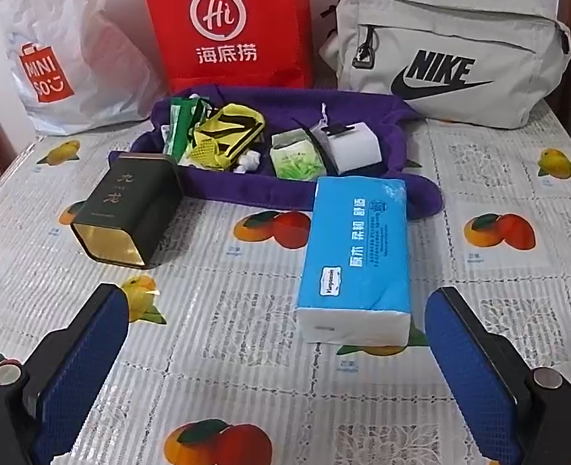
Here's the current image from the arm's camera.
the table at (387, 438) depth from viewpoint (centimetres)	28
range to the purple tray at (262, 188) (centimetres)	46
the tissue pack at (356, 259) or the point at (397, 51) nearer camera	tissue pack at (356, 259)
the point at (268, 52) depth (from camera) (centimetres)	57
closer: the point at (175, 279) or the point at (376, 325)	point at (376, 325)
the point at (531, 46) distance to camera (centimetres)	47
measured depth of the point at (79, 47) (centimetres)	50
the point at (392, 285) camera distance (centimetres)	31
